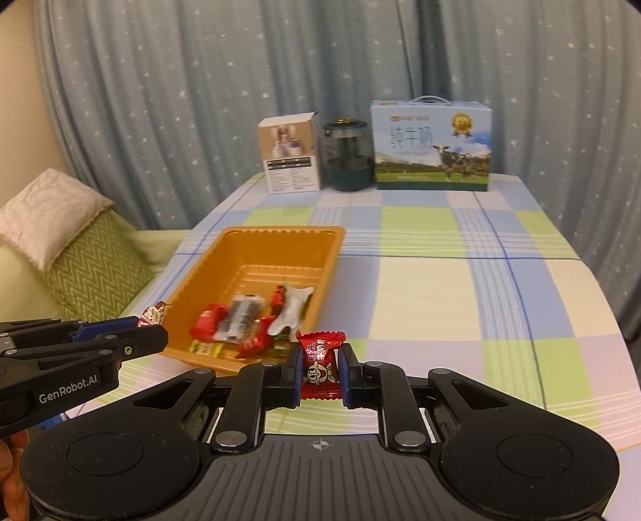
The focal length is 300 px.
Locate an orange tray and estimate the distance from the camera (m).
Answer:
(199, 281), 0.433 m

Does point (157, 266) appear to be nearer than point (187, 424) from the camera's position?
No

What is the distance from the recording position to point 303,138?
67.9 centimetres

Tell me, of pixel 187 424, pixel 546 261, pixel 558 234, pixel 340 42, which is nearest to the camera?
pixel 187 424

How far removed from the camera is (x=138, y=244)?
114.3 centimetres

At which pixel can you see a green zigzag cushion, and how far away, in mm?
(92, 273), 908 mm

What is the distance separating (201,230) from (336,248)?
1.273 feet

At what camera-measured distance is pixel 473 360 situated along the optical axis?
12.40 inches

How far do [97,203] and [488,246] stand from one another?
1.289 m

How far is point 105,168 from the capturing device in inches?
43.16

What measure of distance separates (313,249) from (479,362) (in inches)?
11.74

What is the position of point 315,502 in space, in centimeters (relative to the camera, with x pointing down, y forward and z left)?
(3.9, 3.8, 0.1)

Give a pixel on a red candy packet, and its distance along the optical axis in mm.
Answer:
[319,363], 134 mm

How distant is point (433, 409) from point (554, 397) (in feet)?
1.008

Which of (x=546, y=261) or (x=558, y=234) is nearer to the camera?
(x=546, y=261)

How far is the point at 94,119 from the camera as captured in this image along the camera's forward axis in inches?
37.71

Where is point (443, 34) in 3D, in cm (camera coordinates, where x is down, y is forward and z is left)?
(-59.4, 58.9, -31.8)

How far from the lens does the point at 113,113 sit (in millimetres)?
998

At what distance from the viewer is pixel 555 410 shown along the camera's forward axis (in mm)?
232

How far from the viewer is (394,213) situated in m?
0.609
